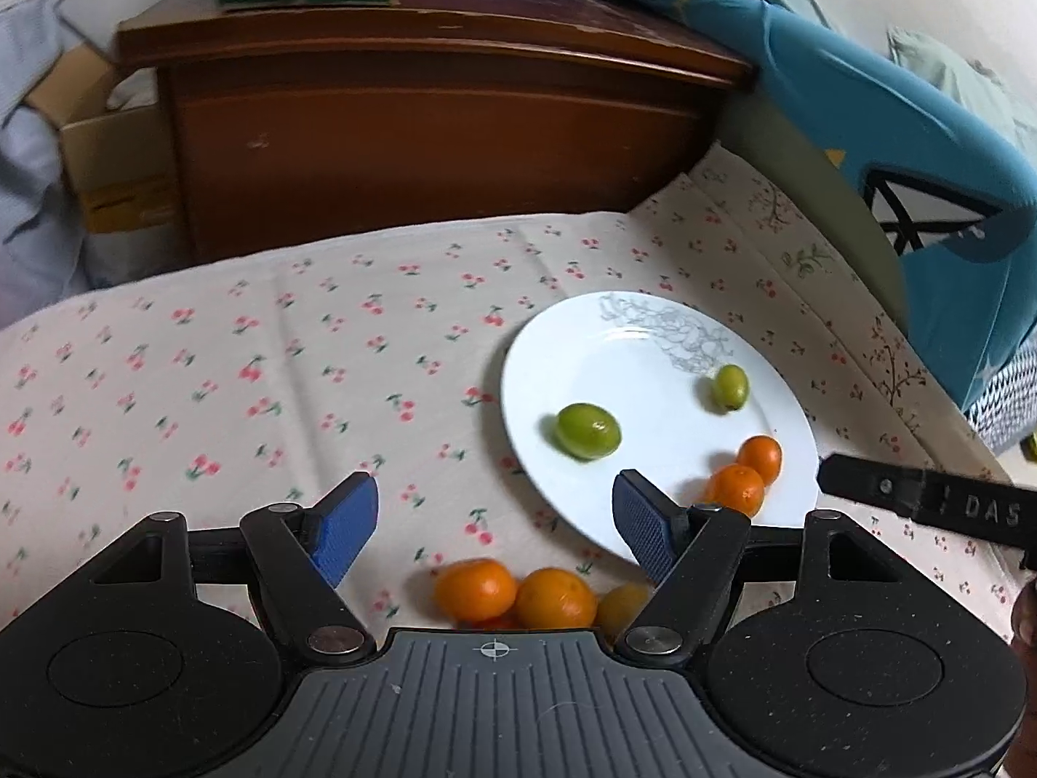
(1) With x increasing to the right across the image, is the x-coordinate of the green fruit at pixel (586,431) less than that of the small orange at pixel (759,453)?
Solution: yes
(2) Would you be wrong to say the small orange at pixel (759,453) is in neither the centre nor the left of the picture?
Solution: no
